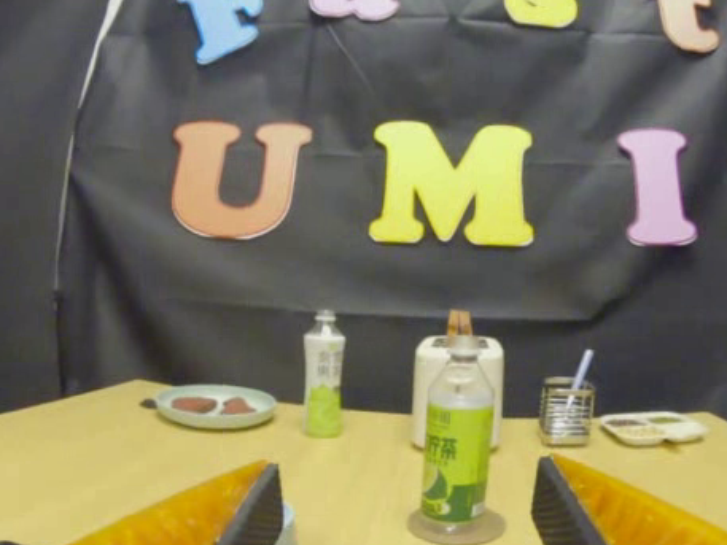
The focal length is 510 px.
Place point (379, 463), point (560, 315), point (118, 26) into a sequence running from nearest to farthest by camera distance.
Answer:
point (379, 463)
point (560, 315)
point (118, 26)

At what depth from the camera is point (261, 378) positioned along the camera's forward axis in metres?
0.997

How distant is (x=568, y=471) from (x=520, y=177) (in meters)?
0.934

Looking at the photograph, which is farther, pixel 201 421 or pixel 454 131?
pixel 454 131

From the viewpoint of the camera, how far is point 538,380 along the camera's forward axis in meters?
0.931

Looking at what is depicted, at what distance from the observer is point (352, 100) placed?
1.048 m

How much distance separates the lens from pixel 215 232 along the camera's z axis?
3.448 ft

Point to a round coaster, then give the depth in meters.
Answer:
(455, 529), 0.419 meters

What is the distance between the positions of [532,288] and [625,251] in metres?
0.211

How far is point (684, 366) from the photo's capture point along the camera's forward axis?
870 millimetres

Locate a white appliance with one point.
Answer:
(427, 401)

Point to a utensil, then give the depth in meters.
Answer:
(584, 367), 0.748 meters

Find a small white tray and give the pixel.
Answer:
[651,428]

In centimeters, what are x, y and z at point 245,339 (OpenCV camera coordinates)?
(-23.9, 15.4, 100.9)

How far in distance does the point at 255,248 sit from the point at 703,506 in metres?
0.924

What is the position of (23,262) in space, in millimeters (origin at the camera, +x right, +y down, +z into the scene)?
(-757, -17, 947)

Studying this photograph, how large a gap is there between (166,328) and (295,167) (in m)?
0.475

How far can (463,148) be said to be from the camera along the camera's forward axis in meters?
1.005

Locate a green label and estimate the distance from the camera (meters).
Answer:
(458, 455), 0.419 meters

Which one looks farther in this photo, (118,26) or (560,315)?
(118,26)

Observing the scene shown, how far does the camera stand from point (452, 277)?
38.66 inches

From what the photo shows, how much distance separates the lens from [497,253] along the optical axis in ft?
3.201
